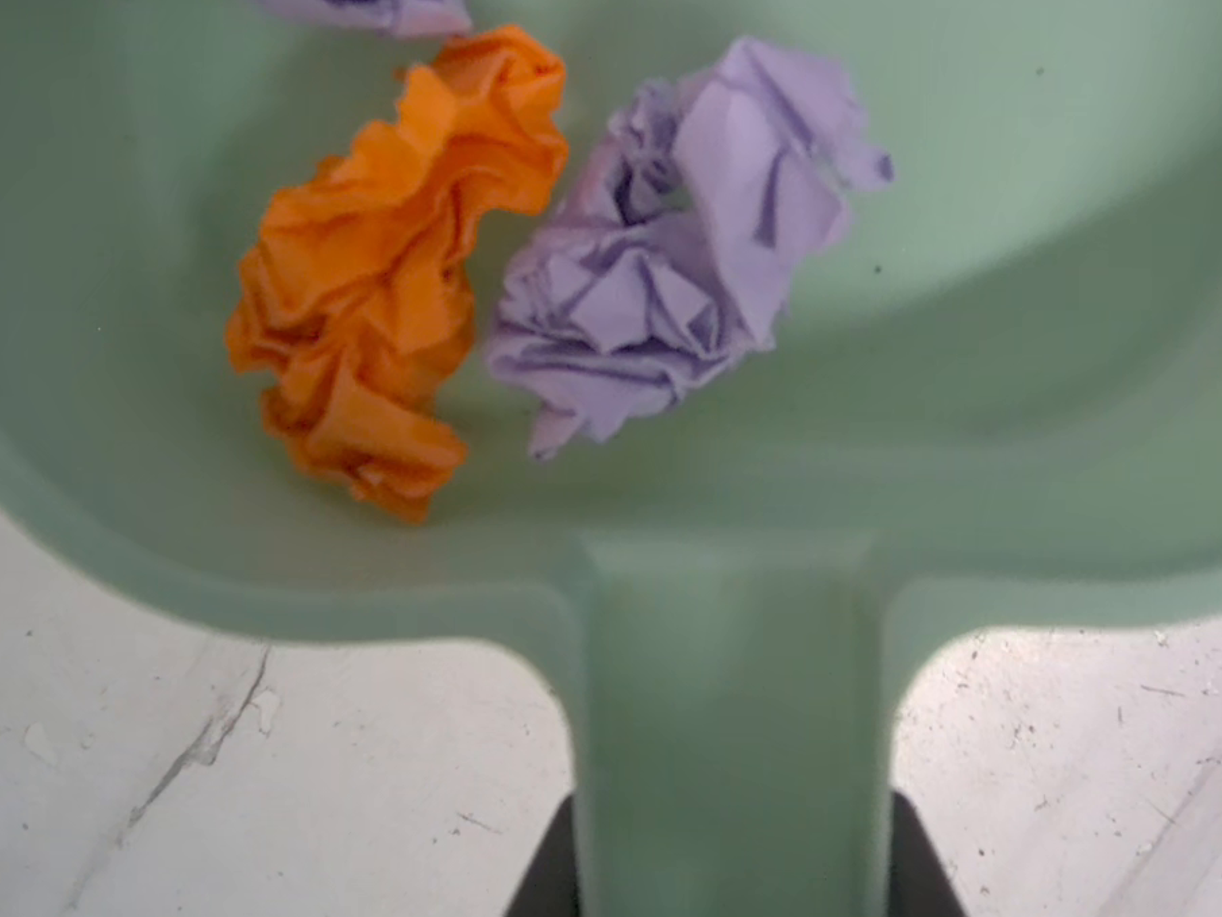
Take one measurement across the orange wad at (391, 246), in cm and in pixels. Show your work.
Actual size ~ 4.3 cm
Opposite edges: (314, 477), (460, 40)
Size in pixels = sqrt((460 - 314)**2 + (477 - 40)**2) = 461 px
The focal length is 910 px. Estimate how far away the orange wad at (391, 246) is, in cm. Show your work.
Distance = focal length * actual size / size in pixels = 910 * 4.3 / 461 = 8.5 cm
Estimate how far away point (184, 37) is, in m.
0.09
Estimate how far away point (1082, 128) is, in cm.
9.9
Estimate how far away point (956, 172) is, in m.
0.10
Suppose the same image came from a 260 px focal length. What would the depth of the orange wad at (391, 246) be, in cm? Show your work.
Distance = focal length * actual size / size in pixels = 260 * 4.3 / 461 = 2.4 cm
